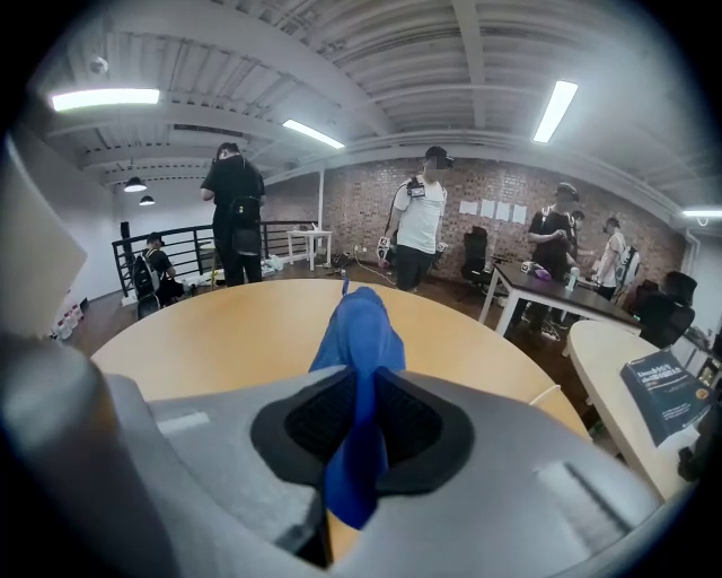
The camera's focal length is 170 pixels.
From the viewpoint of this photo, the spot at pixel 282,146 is 2.91m away.
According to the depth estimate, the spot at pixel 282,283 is 0.57m from the camera.
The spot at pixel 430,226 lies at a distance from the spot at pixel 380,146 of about 2.67m.
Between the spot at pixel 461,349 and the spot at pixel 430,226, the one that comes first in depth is the spot at pixel 461,349.
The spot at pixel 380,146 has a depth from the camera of 2.74m.
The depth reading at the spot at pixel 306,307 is 0.43m.
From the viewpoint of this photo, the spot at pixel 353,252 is 3.94m away.
